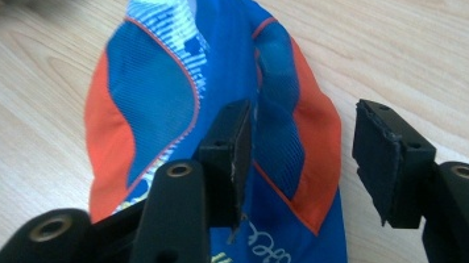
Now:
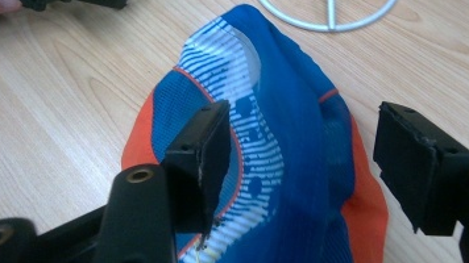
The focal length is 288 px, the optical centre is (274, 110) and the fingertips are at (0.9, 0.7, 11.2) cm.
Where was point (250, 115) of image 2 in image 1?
[199, 52]
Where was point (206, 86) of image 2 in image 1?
[154, 31]
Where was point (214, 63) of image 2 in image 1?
[158, 9]
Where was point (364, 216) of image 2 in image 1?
[315, 123]
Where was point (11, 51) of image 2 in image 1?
out of view
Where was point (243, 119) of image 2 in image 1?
[192, 56]
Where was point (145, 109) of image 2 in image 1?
[101, 65]
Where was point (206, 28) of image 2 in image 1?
out of view
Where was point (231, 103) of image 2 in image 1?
[179, 45]
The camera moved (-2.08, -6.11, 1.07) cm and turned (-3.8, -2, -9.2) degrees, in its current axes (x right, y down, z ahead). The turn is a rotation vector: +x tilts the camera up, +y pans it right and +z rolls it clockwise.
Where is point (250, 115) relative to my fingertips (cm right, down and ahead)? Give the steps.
In image 1: (199, 52)
Lens distortion: small
Without the rotation = (199, 52) rotated by (3.8, 2, 9.2) degrees = (220, 22)
Parallax in y = 22 − 115 = -93 px
Pixels from centre = 22 − 110 = -88 px
Depth = (focal length × move down − pixels from centre × move ahead) ÷ parallax = (288 × (-6.11) − (-88) × 1.07) ÷ (-93) = (-1759.68 − (-94.16)) ÷ (-93) = -1665.52 ÷ (-93) = 17.9 cm
Right of the camera = (x − centre x) × depth ÷ focal length = (250 − 274) × 17.9 ÷ 288 = -1.5 cm
Down from the camera = (y − centre y) × depth ÷ focal length = (115 − 110) × 17.9 ÷ 288 = 0.3 cm
From the fingertips = (right, down, depth) − fingertips = (-1.5, 0.3, 17.9) − (0.9, 0.7, 11.2) = (-2.4, -0.4, 6.7) cm
Between the fingers? no
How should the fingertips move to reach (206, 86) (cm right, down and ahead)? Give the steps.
In image 1: (154, 31)
Lens distortion: small
Without the rotation = (154, 31) rotated by (3.8, 2, 9.2) degrees = (179, -6)
Parallax in y = -6 − 86 = -92 px
Pixels from centre = -6 − 110 = -116 px
Depth = (focal length × move down − pixels from centre × move ahead) ÷ parallax = (288 × (-6.11) − (-116) × 1.07) ÷ (-92) = (-1759.68 − (-124.12)) ÷ (-92) = -1635.56 ÷ (-92) = 17.8 cm
Right of the camera = (x − centre x) × depth ÷ focal length = (206 − 274) × 17.8 ÷ 288 = -4.2 cm
Down from the camera = (y − centre y) × depth ÷ focal length = (86 − 110) × 17.8 ÷ 288 = -1.5 cm
From the fingertips = (right, down, depth) − fingertips = (-4.2, -1.5, 17.8) − (0.9, 0.7, 11.2) = (-5.1, -2.2, 6.6) cm
Between the fingers? no
